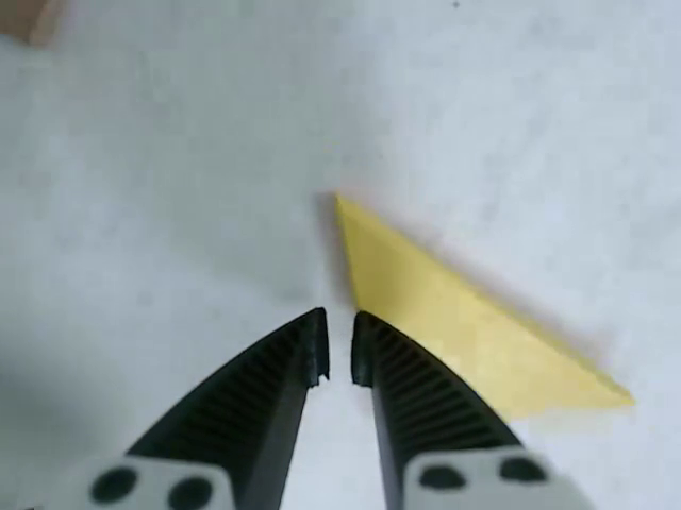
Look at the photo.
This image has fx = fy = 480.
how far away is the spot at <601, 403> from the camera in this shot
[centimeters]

about 13.9 cm

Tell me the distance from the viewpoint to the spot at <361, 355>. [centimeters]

about 11.2 cm

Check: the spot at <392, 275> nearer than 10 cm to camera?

no

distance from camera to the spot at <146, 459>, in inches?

about 3.0 in

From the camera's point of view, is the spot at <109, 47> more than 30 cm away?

no

